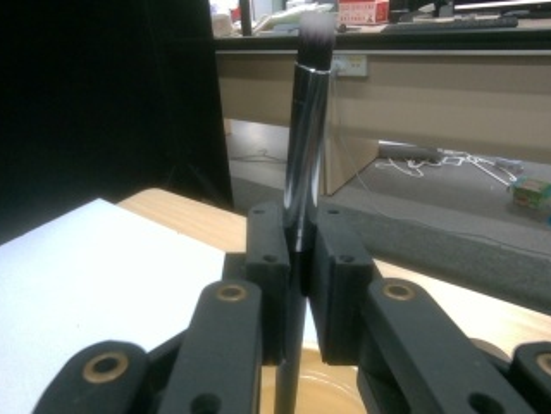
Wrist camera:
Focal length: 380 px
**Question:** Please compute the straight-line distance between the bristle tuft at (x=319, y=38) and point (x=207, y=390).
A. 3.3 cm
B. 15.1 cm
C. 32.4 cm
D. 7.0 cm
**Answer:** D.

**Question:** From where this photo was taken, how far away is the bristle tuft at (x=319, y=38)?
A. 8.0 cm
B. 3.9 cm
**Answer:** A.

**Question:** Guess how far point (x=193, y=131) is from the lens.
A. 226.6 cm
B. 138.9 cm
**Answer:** B.

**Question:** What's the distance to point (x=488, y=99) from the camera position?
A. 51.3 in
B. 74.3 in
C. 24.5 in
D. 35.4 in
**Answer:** A.

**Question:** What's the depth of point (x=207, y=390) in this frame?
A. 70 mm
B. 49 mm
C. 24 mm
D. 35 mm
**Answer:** B.

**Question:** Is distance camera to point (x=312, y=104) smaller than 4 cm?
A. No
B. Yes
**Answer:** A.

